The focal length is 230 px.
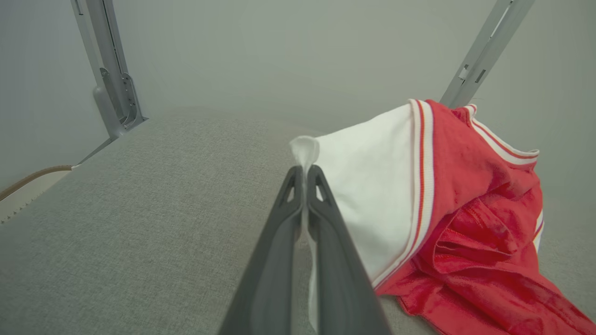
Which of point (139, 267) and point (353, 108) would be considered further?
point (353, 108)

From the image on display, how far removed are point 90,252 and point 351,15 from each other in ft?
2.108

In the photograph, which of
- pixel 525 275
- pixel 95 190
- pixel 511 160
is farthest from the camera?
pixel 95 190

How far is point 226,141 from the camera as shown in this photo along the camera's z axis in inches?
14.02

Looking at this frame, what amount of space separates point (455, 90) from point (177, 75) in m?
0.823

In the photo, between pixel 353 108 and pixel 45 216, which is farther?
pixel 353 108

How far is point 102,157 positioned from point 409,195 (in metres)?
0.373

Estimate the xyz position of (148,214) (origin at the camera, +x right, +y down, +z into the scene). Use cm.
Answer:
(-15.6, 5.7, 23.6)

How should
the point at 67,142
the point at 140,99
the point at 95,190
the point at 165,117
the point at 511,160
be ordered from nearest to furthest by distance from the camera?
the point at 511,160 → the point at 95,190 → the point at 165,117 → the point at 67,142 → the point at 140,99

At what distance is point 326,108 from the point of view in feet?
2.282

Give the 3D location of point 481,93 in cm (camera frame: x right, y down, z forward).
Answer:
(50.0, -18.1, 59.9)

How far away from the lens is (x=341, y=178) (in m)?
0.117

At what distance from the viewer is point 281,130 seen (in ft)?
1.353

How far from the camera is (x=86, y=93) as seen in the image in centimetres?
59.7

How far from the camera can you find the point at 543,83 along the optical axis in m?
0.553

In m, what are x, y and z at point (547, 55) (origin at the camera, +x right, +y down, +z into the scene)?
(0.614, -0.258, 0.516)

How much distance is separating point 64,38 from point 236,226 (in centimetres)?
65.5

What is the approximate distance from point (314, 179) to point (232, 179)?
0.716 feet

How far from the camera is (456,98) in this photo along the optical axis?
2.027 feet

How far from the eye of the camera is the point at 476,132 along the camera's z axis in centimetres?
19.8

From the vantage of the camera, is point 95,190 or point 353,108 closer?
point 95,190

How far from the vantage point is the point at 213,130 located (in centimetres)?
37.6

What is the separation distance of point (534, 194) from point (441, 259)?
0.470 ft
